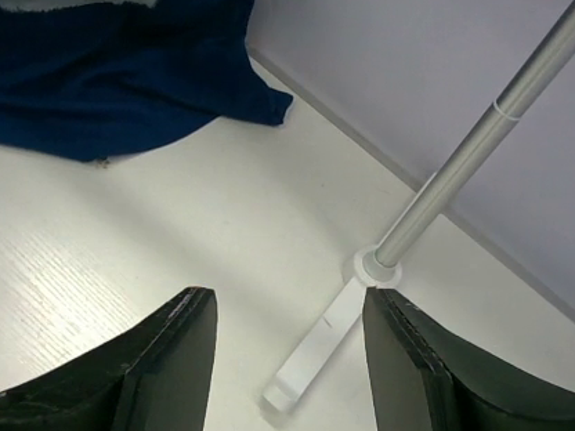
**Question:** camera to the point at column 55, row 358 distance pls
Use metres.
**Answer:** 0.438 metres

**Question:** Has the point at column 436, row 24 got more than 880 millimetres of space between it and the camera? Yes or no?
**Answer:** no

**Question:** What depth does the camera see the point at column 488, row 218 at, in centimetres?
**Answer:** 68.3 centimetres

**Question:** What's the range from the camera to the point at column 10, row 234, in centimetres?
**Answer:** 48.1 centimetres

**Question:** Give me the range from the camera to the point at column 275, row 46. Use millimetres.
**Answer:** 726 millimetres

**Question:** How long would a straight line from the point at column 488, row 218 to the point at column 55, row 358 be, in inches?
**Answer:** 20.3 inches

